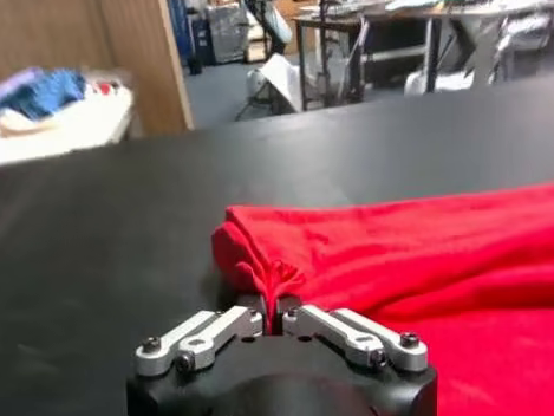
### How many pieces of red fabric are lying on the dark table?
Just one

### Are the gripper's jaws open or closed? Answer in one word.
Closed

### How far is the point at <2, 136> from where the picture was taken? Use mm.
665

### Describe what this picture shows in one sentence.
A robotic gripper is pinching a piece of red fabric on a dark tabletop, with a cluttered room in the background.

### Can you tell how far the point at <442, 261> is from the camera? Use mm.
237

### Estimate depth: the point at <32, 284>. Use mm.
280

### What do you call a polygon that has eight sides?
A polygon with eight sides is called an octagon.

